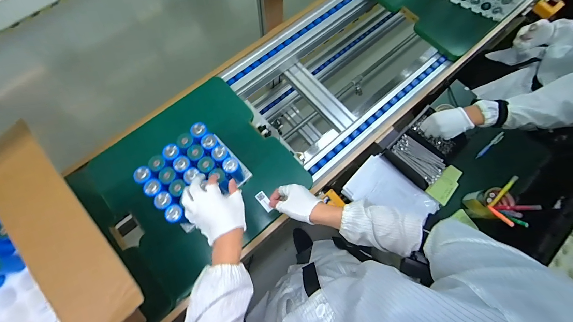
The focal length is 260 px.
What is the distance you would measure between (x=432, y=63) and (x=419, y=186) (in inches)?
19.45

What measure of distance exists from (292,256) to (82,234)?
1179 mm

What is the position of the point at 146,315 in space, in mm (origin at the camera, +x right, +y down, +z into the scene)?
(-357, 393, 657)

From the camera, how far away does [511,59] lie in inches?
44.94

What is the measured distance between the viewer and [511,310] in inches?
9.59

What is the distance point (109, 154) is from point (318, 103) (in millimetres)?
751

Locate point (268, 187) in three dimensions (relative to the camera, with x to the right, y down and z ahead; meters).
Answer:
(-0.057, 0.087, 0.837)

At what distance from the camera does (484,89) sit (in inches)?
45.00

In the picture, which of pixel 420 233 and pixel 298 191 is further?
pixel 298 191

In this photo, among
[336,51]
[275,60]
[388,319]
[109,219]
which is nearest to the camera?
[388,319]

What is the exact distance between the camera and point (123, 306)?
1.478 feet

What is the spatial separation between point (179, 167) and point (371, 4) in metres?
1.109

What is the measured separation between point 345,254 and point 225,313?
0.374 metres

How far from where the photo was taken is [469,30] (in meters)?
1.053

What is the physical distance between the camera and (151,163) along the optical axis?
63.2 cm

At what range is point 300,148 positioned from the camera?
1.418 m

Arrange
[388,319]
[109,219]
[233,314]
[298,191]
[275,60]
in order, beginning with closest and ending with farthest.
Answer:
[388,319], [233,314], [298,191], [109,219], [275,60]

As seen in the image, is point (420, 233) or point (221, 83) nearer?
point (420, 233)

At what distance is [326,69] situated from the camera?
1.425 metres

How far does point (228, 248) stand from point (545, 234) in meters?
0.731

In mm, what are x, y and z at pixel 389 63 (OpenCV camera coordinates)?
(716, -678, 1798)

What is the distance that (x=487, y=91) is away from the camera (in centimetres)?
112.7
